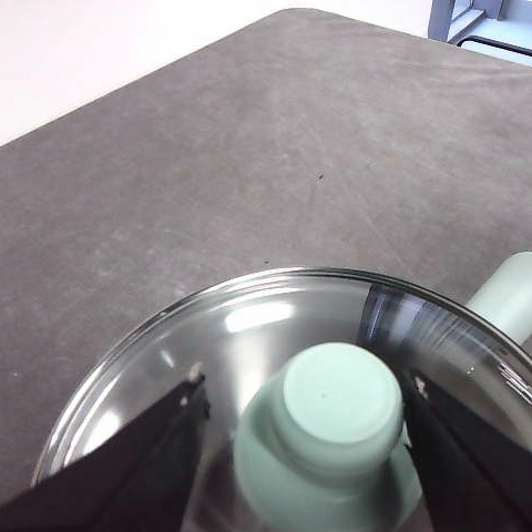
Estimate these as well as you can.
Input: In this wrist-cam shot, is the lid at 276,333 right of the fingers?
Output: no
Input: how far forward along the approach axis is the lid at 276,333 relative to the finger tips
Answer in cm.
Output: ~6.3 centimeters
